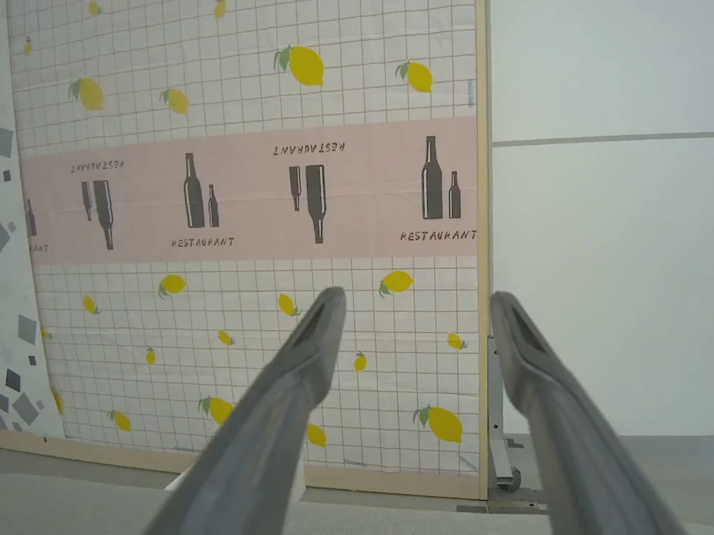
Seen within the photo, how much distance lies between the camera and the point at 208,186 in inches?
37.16

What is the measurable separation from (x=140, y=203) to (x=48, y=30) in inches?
20.55

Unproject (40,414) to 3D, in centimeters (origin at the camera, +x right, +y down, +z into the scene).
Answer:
(-96.0, 44.8, 121.0)

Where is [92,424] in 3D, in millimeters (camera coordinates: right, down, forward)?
(-767, 460, 1153)

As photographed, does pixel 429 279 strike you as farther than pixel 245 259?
No

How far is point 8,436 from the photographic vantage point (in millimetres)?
1275

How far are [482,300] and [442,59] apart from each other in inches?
20.89

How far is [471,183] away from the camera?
2.555ft

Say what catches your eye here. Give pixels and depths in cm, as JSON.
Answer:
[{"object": "plain white wall", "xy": [679, 282], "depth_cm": 81.7}]

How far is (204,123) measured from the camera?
928 mm

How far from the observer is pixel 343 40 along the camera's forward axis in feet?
2.69

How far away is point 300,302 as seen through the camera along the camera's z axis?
918 millimetres

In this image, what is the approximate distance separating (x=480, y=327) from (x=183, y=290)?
74.6 centimetres

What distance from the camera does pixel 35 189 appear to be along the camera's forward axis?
1.08 m

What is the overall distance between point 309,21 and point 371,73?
0.610ft

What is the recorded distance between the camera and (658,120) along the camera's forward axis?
799 mm

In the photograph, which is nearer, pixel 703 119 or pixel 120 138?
pixel 703 119

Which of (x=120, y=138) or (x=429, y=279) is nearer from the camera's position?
(x=429, y=279)
